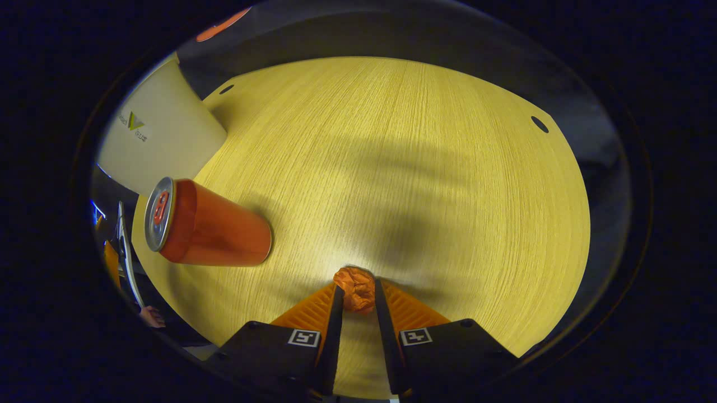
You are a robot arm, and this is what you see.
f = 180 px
- In this image, is the crumpled paper seen at (355, 287) over 0.22 m away from the camera? Yes or no?
- no
- From where the camera sits, does point (357, 332) lie nearer than point (355, 132)? Yes or no?
- yes
- Which is farther away in this picture, the pop can seen at (210, 223) or point (475, 189)?
- I think point (475, 189).
- What's the distance from my viewpoint to point (216, 171)?
- Depth: 0.202 m.
- Could you work out the distance between the crumpled paper seen at (355, 287) and the pop can seen at (210, 223)?
- approx 0.115 m
- Depth of point (453, 149) from the viewer?
- 0.180 m.
- What's the depth of point (409, 168) in this frame?
- Approximately 0.176 m.
